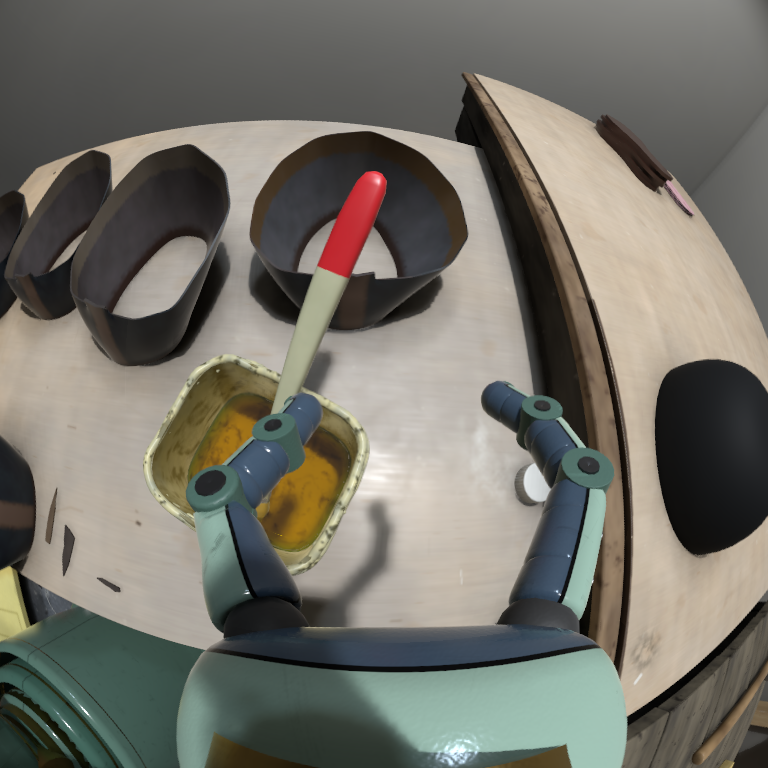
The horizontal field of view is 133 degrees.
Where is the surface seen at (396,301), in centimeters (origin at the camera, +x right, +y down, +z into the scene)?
(0.9, -6.2, 24.1)

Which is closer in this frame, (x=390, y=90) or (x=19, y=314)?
(x=19, y=314)

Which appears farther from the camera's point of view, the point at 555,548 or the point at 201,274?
the point at 201,274

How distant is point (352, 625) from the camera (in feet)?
0.590

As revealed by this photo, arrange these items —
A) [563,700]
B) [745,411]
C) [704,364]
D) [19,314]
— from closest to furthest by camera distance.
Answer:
[563,700] < [745,411] < [704,364] < [19,314]

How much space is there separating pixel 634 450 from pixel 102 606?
1.336 feet

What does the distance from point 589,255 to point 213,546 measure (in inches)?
12.83

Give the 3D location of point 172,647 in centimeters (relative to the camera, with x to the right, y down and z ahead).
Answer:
(-35.8, 44.5, 34.7)

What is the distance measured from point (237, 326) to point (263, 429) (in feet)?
0.651

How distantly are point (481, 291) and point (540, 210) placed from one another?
0.103 m

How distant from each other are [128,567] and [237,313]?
0.220 metres

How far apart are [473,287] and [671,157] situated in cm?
146.1

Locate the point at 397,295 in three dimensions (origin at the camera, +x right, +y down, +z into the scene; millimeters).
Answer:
(10, -64, 234)

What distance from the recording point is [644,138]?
730 mm

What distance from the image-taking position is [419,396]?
248 mm

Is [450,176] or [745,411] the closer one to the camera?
[745,411]

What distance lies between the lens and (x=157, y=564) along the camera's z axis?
0.169 m

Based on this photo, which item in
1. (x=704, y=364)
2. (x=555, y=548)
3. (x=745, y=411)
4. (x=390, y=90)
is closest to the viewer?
(x=555, y=548)

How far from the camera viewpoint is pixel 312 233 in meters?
0.288

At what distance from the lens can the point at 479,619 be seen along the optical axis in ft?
0.629

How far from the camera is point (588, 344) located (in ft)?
0.679

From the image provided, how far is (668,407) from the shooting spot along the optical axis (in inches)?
7.14

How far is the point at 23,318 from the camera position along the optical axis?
8.07 inches
